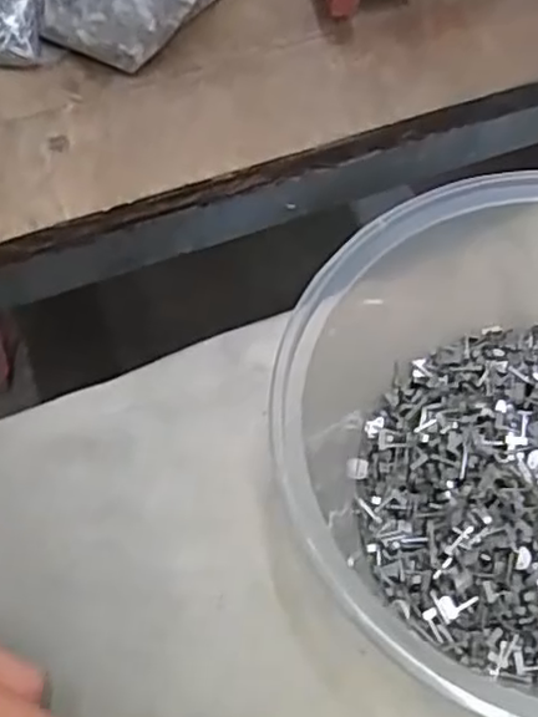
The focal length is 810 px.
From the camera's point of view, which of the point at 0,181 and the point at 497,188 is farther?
the point at 0,181

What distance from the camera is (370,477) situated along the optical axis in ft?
0.807

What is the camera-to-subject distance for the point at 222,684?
0.738 feet

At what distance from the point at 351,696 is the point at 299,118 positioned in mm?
192

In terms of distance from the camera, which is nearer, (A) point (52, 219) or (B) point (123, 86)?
(A) point (52, 219)

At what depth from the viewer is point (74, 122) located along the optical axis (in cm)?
29.6

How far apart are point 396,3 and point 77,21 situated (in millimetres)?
121

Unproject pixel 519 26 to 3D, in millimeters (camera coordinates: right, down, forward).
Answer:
(97, -128, 305)

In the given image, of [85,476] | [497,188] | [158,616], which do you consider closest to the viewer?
[497,188]

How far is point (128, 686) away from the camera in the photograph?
22.8 centimetres

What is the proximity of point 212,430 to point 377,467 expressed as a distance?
0.055m

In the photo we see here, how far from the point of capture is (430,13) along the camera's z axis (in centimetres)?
31.2

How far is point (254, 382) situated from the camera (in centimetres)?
27.3

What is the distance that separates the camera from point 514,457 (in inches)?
8.86

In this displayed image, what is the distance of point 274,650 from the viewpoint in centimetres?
22.7

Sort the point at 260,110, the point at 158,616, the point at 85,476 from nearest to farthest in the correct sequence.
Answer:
the point at 158,616 → the point at 85,476 → the point at 260,110

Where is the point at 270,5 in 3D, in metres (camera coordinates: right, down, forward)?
(0.001, -0.139, 0.320)

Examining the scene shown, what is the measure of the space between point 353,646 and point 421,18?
9.13 inches

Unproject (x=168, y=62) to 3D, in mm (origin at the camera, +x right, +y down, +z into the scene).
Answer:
(-37, -111, 306)

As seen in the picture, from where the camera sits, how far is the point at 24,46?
298 millimetres

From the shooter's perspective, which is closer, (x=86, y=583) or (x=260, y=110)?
(x=86, y=583)

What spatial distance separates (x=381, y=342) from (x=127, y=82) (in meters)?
0.135

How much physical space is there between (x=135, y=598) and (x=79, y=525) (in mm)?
29
